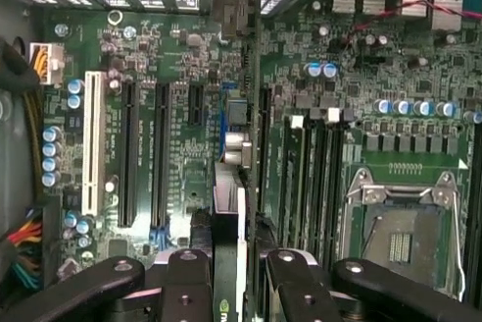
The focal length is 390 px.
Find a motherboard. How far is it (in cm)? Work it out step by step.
Location: (351, 145)
Opposite edges: (45, 118), (480, 157)
Size in pixels = √((480 - 45)² + (157 - 118)²) = 437 px
Physical size ≈ 27.7 cm
Depth = focal length · physical size / size in pixels = 390 · 27.7 / 437 = 24.7 cm
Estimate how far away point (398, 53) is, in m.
0.242
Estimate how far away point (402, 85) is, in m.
0.244
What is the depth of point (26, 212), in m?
0.219
